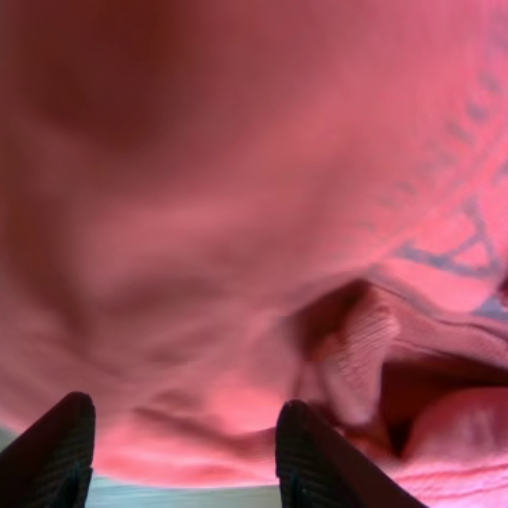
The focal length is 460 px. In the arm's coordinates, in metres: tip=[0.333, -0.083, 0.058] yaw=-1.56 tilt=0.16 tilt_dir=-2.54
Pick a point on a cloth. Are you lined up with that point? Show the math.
Cloth: pixel (354, 287)
Spot straight below the gripper: (168, 246)
Offset right in the picture ≈ 0.066 m
Offset up in the picture ≈ -0.018 m
Picture right, in the arm's axes = (cos(yaw), sin(yaw)) = (cos(-1.56), sin(-1.56)) = (0.011, -1.000)
Picture up, in the arm's axes = (-sin(yaw), cos(yaw)) = (1.000, 0.011)
Move = offset right · picture right + offset up · picture up = 0.066 · (0.011, -1.000) + (-0.018) · (1.000, 0.011) = (-0.017, -0.066) m
Goal = tip + move = (0.333, -0.083) + (-0.017, -0.066) = (0.316, -0.149) m
Distance to move = √((-0.017)² + (-0.066)²) = 0.068 m
Lined up (within 0.02 m)? 0.068 ≥ 0.02, so no
